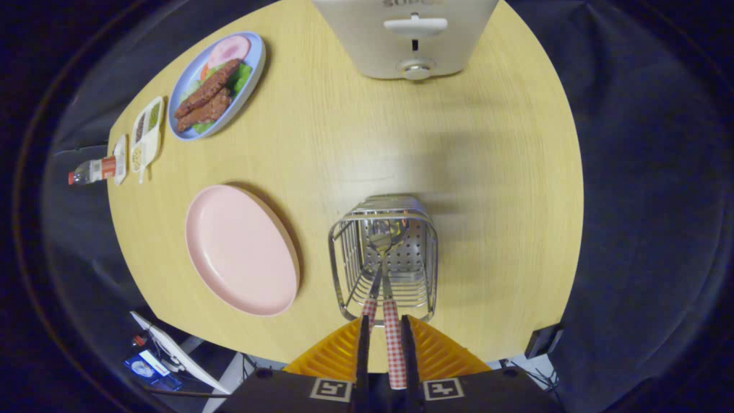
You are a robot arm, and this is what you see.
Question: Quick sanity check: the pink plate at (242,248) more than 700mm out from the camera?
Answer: No

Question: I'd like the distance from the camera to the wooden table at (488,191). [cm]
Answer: The camera sees the wooden table at (488,191) at a depth of 22.5cm.

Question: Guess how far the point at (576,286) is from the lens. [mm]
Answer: The estimated depth of the point at (576,286) from the camera is 207mm.

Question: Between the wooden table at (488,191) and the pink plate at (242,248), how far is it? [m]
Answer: The straight-line distance between the pink plate at (242,248) and the wooden table at (488,191) is 0.321m.

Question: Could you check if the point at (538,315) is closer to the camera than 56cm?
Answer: Yes

